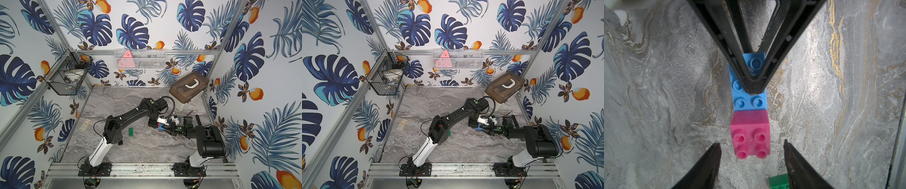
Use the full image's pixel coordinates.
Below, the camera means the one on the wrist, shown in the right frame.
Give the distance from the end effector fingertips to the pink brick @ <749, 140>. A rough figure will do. 2 cm
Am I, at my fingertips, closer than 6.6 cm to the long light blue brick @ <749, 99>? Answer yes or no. yes
